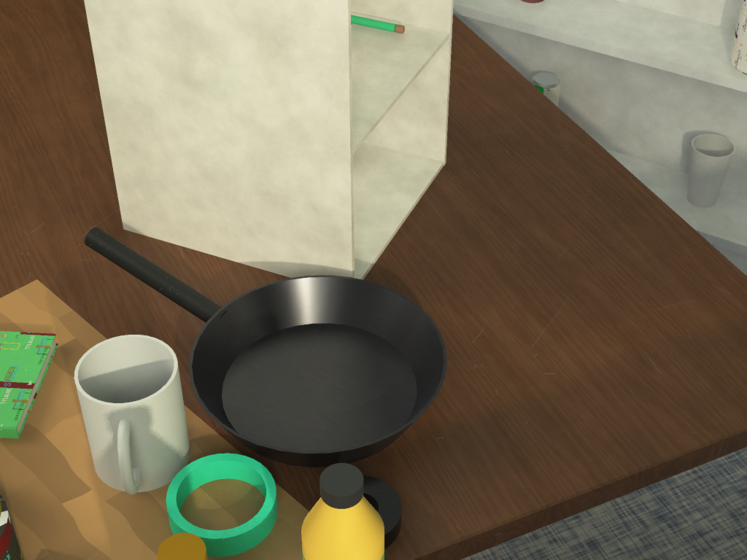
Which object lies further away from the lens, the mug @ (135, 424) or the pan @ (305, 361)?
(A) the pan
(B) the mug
(A) the pan

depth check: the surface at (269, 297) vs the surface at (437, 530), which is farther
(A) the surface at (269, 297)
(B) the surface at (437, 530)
(A) the surface at (269, 297)

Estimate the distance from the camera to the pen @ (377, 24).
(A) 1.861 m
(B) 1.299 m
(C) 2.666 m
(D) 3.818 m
(B) 1.299 m

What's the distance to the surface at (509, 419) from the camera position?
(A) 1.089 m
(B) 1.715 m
(A) 1.089 m

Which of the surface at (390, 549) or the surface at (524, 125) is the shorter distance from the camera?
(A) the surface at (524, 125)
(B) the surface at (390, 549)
(B) the surface at (390, 549)

